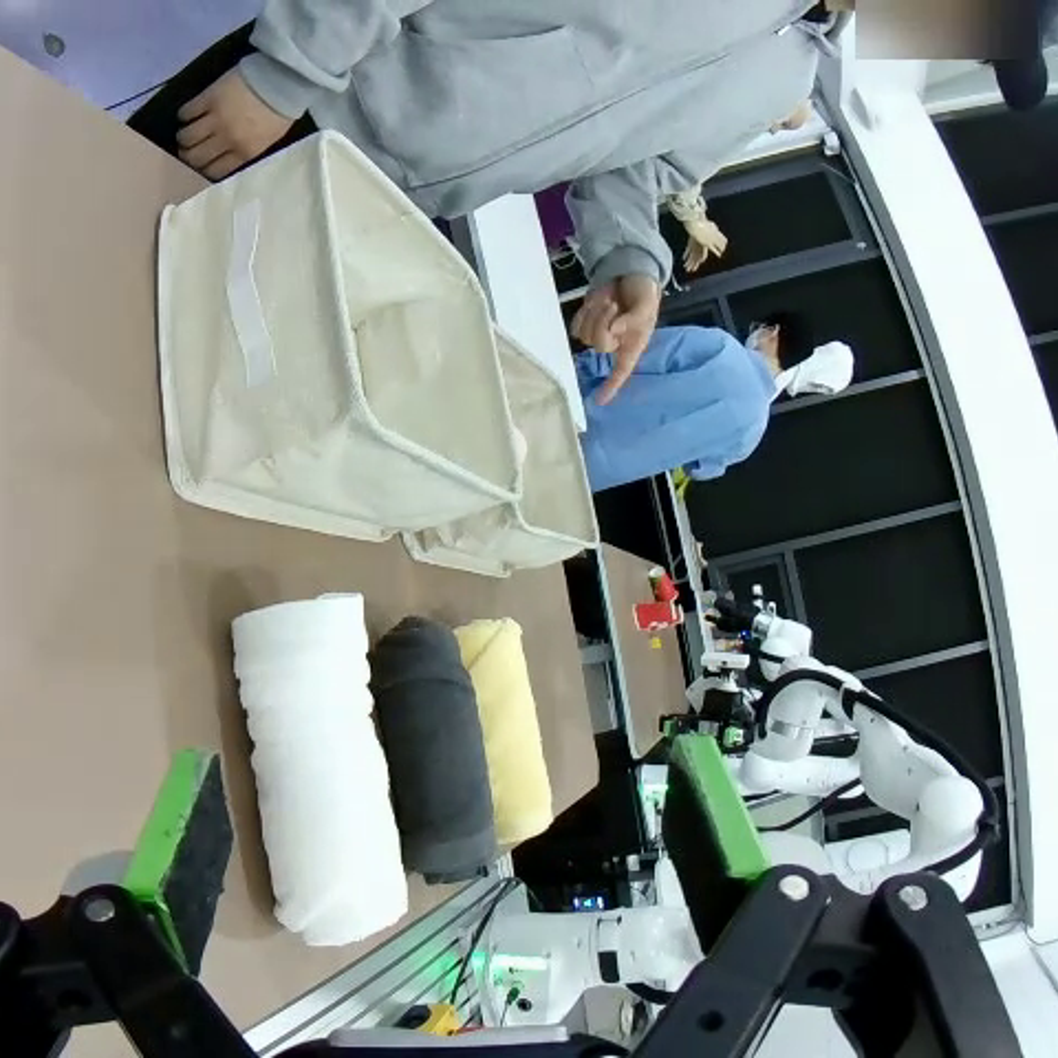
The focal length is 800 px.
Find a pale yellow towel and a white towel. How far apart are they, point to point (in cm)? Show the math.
Pale yellow towel: at (508, 728), depth ≈ 72.4 cm
White towel: at (318, 761), depth ≈ 44.4 cm
Offset in the image plane ≈ 14.2 cm
Depth offset = 72.4 - 44.4 = 28.0 cm
Straight-line distance = sqrt(offset in the image plane^2 + depth offset^2) = sqrt(14.2^2 + 28.0^2) = 31.4 cm
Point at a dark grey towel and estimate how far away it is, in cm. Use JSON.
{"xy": [437, 746], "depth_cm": 59.0}
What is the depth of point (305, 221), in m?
0.448
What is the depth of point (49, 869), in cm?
31.9
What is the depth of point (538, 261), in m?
1.744
